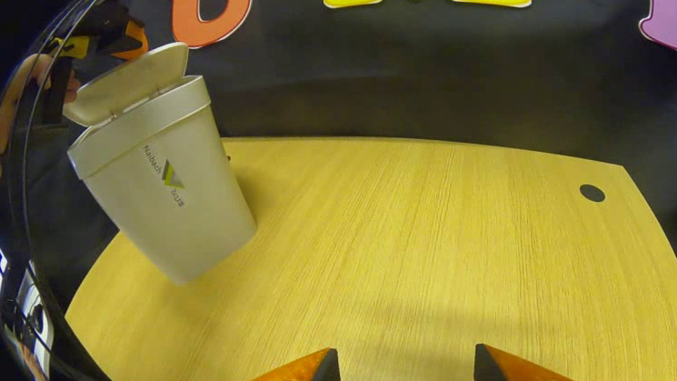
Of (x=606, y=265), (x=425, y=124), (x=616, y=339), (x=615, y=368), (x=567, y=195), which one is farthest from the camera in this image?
(x=425, y=124)

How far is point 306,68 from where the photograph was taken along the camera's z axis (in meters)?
0.54

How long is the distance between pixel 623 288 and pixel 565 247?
0.12m

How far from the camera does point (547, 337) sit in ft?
0.71

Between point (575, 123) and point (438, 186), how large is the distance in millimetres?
315

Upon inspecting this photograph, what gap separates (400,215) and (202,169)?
0.30 meters

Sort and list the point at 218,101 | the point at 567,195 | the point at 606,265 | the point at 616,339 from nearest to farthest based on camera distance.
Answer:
the point at 616,339 < the point at 606,265 < the point at 567,195 < the point at 218,101

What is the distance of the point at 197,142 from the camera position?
0.33 m

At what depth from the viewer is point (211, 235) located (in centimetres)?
39.9

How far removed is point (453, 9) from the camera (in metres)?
0.36

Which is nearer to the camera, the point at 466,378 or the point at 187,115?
the point at 466,378

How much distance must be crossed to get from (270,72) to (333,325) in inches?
21.72

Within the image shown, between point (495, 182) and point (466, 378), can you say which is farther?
point (495, 182)

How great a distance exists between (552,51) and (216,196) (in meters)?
0.58

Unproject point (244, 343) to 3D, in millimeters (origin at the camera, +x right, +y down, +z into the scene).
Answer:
(-128, 202, 299)

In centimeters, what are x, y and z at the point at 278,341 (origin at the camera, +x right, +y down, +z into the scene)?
(-8.1, 19.4, 29.5)

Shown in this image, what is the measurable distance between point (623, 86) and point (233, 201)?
698 mm

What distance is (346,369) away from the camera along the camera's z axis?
25.2 cm

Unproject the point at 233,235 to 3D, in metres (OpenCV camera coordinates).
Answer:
(-0.166, 0.073, 0.425)

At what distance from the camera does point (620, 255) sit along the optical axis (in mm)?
261

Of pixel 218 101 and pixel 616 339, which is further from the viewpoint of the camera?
pixel 218 101

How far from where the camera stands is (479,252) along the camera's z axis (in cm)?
34.2

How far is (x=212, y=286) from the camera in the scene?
385 mm
